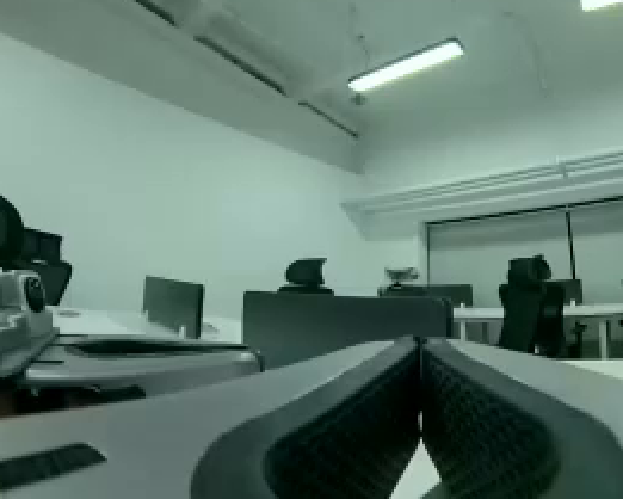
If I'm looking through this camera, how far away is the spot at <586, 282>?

about 298.6 centimeters

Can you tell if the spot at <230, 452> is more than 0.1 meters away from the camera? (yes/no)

no

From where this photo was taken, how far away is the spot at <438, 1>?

about 252.1 centimeters

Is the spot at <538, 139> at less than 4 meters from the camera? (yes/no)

yes

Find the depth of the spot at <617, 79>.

about 235.1 centimeters

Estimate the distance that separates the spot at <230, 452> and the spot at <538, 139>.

about 386.8 centimeters

